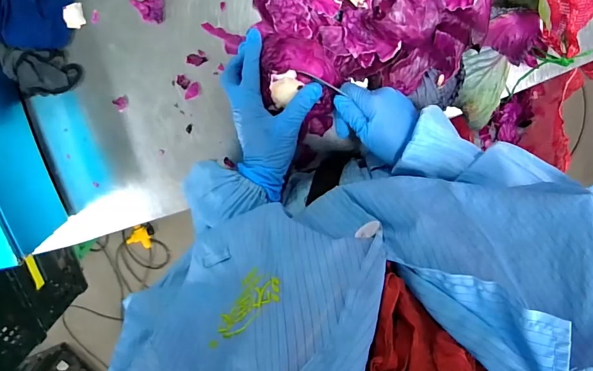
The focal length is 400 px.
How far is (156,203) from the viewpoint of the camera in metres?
0.581

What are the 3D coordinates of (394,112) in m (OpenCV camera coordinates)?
(0.100, -0.073, 0.389)

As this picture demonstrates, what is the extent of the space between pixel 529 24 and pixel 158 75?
1.710 feet

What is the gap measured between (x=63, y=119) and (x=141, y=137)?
148mm

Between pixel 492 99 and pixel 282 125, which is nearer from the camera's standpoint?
pixel 282 125

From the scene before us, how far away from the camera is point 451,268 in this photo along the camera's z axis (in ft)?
0.749

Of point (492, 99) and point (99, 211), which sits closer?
point (492, 99)

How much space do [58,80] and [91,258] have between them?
47.55 inches

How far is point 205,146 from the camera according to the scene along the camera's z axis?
1.805 feet

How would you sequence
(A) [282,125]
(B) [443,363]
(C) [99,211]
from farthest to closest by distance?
1. (C) [99,211]
2. (A) [282,125]
3. (B) [443,363]

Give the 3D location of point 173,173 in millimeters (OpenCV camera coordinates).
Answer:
(-181, -16, 561)

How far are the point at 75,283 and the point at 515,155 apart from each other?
1270 millimetres

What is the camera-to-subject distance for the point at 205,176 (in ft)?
1.384

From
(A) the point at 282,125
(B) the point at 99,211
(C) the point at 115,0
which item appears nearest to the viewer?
(A) the point at 282,125

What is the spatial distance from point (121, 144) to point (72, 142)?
9.4cm

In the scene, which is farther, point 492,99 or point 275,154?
point 492,99

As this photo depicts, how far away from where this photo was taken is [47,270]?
3.387 ft

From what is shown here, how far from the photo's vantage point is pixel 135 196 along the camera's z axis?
0.576 metres

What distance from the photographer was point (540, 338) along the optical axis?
0.155 m

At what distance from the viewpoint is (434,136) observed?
37.6 cm

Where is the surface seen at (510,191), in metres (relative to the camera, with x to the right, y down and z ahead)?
(0.167, 0.010, 0.276)

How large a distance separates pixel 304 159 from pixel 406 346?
1.244 feet

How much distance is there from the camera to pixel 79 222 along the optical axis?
59.2 cm
